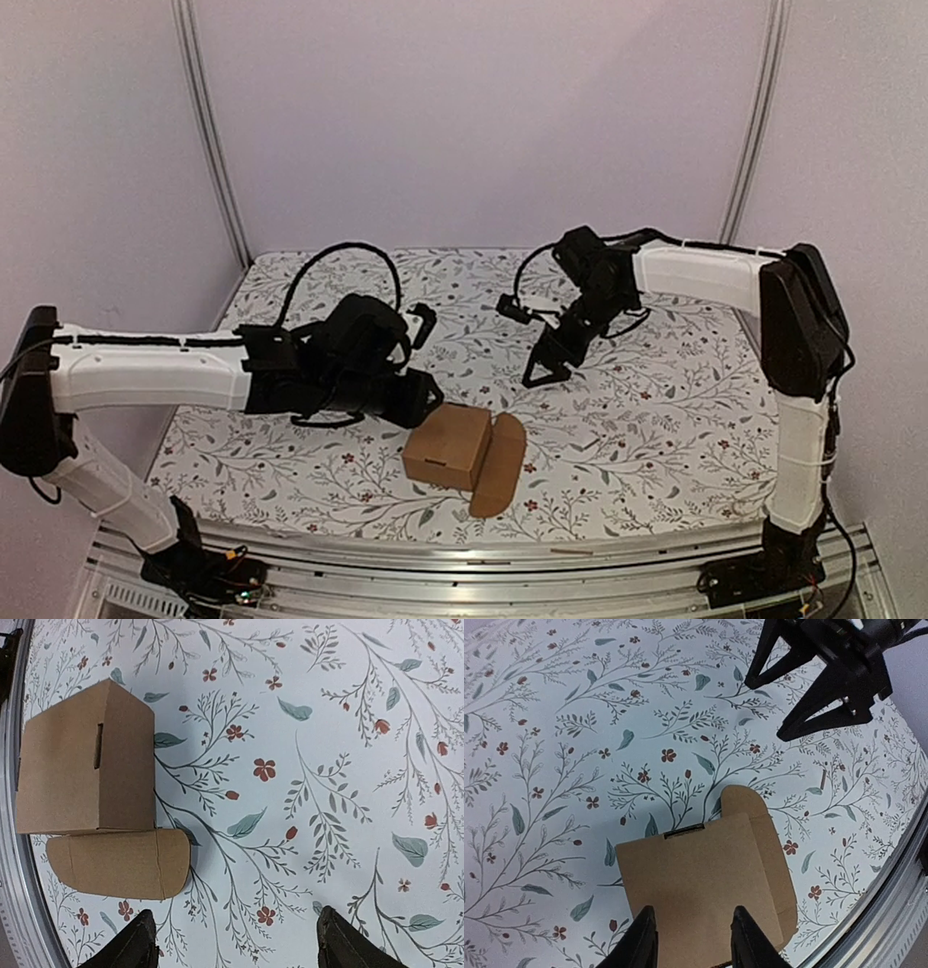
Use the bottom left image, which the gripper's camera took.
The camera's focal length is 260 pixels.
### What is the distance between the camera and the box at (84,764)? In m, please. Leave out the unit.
0.141

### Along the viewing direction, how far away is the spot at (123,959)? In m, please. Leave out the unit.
0.066

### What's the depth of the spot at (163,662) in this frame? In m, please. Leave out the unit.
0.211

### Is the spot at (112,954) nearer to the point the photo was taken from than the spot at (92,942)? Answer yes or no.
yes

